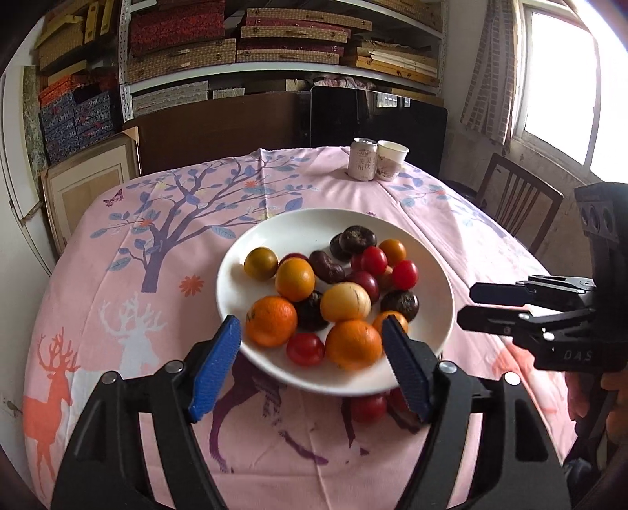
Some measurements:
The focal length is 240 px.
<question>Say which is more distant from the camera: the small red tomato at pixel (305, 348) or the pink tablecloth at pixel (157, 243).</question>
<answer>the pink tablecloth</answer>
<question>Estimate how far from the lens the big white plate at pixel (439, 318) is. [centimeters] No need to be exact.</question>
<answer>22 cm</answer>
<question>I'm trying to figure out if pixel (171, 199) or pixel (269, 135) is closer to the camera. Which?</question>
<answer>pixel (171, 199)</answer>
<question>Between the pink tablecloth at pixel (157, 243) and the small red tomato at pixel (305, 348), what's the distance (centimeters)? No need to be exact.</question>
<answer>29 cm</answer>
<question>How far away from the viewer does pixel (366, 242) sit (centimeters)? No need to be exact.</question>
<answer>26 cm</answer>
